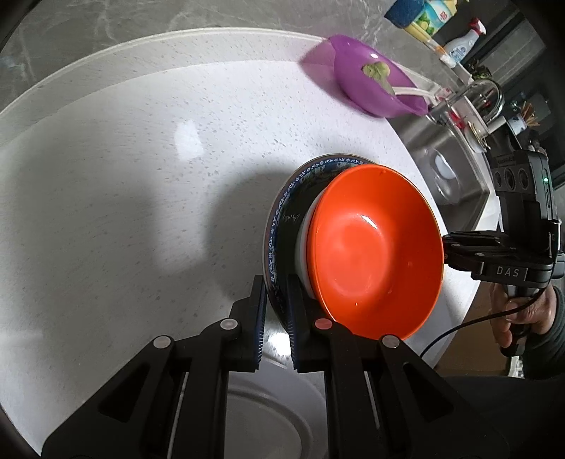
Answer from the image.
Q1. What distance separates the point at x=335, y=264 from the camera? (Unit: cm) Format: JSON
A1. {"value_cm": 14.6}

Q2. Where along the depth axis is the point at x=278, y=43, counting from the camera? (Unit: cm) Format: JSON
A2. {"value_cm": 25.3}

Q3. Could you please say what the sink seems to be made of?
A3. The sink seems to be made of metal, probably stainless steel.

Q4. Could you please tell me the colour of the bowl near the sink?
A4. The bowl near the sink is purple.

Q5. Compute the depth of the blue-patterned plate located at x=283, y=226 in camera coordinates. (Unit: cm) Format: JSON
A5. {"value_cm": 12.9}

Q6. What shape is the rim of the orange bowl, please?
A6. Round

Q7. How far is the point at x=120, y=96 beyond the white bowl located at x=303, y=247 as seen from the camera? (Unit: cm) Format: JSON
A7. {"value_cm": 7.0}

